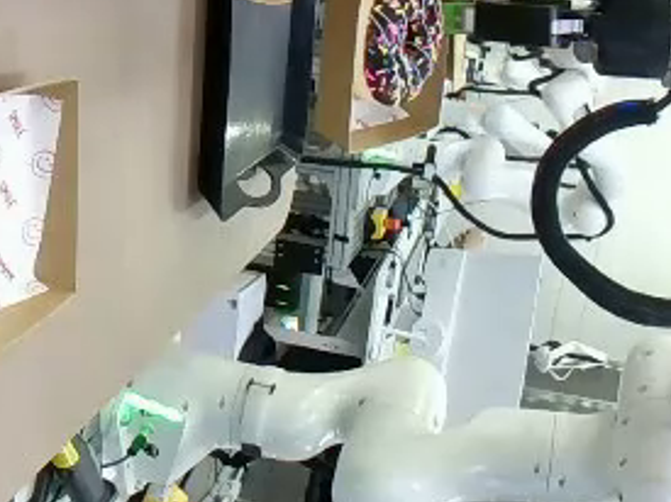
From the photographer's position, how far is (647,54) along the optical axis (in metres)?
0.567

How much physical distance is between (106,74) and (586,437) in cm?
62.9

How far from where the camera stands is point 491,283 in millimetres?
2814

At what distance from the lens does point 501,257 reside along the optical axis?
9.231ft

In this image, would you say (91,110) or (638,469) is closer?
(91,110)

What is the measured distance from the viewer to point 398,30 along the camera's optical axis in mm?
577

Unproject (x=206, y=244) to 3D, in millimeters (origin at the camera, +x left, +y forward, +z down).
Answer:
(130, 890, -6)

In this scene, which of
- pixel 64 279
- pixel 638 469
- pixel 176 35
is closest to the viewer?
pixel 64 279

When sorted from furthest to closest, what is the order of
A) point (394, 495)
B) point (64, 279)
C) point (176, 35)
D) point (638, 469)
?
point (394, 495) → point (638, 469) → point (176, 35) → point (64, 279)

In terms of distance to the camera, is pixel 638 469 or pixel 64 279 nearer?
pixel 64 279

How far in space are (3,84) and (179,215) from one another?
0.322m

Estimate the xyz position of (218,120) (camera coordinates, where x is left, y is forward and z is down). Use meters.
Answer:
(0.105, 0.795, -0.119)

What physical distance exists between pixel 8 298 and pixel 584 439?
0.648 metres

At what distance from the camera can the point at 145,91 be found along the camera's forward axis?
692mm

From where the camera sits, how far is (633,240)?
14.904 ft

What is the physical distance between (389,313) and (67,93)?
2.373m

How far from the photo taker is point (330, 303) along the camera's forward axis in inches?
110.26

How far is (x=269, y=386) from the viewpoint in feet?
3.583

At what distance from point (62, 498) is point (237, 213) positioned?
393mm

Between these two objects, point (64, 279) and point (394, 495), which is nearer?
point (64, 279)

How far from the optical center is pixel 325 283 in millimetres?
2744

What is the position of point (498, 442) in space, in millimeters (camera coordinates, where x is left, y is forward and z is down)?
(-187, 973, 214)

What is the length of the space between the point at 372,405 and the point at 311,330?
1.734m
